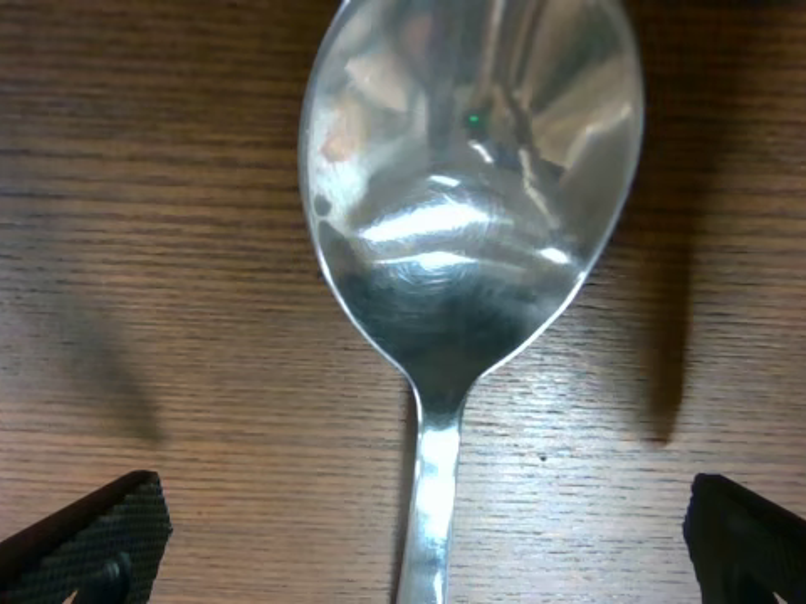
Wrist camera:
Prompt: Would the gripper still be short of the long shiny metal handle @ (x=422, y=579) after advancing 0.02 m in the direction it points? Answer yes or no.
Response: No

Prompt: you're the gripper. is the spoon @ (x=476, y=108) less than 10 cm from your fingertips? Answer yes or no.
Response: Yes

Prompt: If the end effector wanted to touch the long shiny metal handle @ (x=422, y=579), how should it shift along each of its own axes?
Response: Right by 0.001 m, down by 0.032 m, forward by 0.009 m

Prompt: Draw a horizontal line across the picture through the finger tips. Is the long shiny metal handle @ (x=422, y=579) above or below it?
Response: Below

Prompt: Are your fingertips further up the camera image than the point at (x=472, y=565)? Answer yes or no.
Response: Yes

